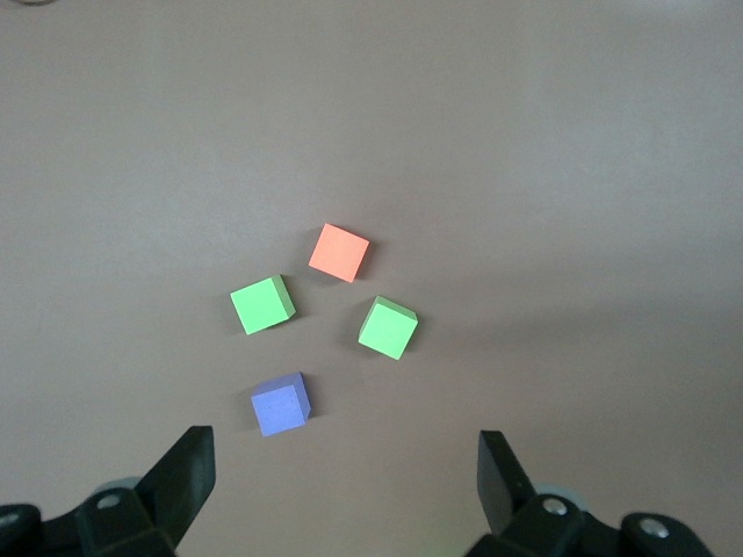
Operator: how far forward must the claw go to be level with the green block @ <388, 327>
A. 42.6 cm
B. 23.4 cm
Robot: A
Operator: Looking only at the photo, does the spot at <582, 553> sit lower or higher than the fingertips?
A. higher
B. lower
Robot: B
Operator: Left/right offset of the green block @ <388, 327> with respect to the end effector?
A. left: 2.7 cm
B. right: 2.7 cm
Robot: B
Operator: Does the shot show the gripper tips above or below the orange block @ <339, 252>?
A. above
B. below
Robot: B
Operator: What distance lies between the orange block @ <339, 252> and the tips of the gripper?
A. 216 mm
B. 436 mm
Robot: B
